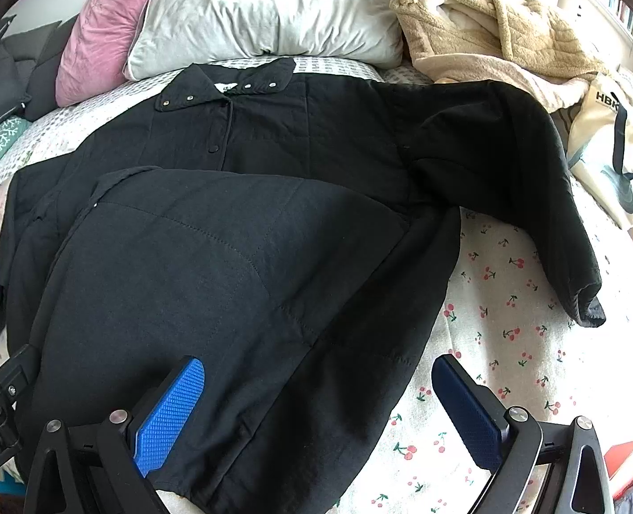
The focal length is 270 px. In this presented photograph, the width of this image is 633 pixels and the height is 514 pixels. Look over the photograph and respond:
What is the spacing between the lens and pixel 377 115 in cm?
36.7

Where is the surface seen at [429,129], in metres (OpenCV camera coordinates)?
(0.134, -0.154, 0.286)

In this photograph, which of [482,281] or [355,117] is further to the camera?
[355,117]

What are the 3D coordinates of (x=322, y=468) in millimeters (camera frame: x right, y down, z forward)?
(3, 115, 119)

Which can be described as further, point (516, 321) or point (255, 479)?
point (516, 321)

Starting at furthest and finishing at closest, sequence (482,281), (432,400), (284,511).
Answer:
(482,281) > (432,400) > (284,511)

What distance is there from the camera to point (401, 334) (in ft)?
0.55

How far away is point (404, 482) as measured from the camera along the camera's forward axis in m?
0.12

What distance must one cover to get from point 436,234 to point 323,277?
0.12m

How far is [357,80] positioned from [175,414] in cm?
49.4

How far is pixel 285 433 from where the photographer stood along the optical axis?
0.14m

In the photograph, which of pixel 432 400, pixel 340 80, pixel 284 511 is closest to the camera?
pixel 284 511

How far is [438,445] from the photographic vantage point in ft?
0.46

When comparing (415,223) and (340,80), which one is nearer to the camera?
(415,223)

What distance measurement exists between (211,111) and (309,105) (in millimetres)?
150

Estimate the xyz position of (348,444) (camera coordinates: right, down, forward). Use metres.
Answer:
(0.018, 0.104, 0.127)

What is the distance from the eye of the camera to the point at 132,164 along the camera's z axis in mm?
308

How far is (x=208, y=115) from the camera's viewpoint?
0.35 m

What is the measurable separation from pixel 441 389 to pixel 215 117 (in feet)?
1.36

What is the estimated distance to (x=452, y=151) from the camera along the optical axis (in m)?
0.27

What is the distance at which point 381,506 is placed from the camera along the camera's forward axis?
115mm

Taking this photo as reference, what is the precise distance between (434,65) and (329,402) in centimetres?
68.5

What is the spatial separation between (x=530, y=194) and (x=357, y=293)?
0.687ft
